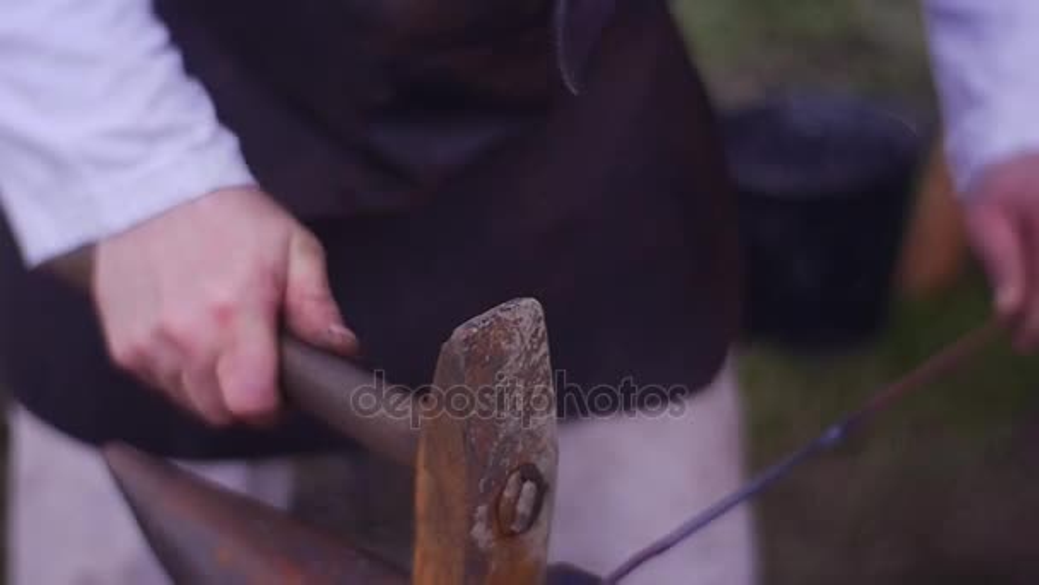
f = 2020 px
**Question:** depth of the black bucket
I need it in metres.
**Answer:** 2.30 meters

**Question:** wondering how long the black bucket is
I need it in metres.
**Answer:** 0.29 meters

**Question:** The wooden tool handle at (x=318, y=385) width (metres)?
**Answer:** 0.03 meters

